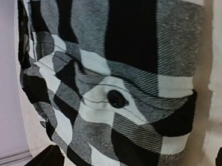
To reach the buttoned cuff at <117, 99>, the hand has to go left.
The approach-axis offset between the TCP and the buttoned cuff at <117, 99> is 41 millimetres.
